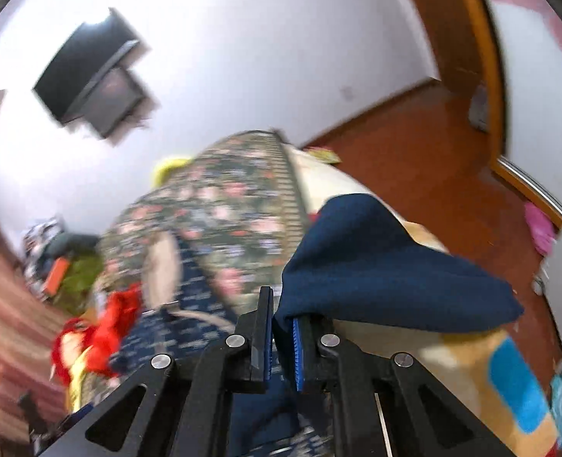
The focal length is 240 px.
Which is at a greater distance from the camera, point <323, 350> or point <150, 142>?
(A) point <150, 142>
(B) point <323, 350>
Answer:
A
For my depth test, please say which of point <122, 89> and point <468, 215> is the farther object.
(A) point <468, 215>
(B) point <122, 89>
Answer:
B
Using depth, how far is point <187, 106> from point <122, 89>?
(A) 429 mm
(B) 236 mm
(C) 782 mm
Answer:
A
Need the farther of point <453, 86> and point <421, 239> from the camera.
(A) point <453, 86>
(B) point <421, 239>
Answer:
A
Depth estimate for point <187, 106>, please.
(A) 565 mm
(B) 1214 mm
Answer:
B
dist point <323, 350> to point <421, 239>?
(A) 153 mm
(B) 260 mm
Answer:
B
